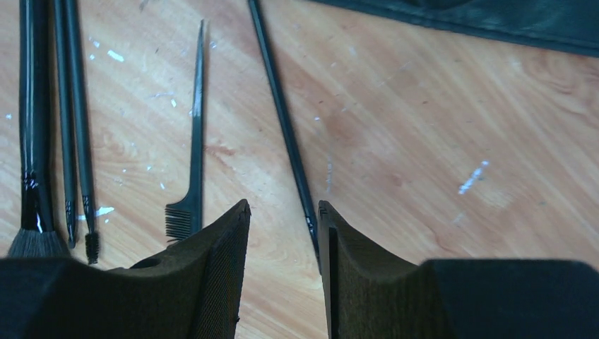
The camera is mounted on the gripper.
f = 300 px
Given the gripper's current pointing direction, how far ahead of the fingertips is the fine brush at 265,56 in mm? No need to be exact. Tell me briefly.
Still 67mm.
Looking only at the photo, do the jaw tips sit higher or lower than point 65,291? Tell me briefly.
In the photo, the jaw tips appear higher than point 65,291.
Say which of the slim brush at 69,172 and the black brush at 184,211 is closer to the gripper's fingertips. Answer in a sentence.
The black brush is nearer.
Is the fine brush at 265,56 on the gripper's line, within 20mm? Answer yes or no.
no
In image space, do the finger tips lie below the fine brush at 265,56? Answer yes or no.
Yes.
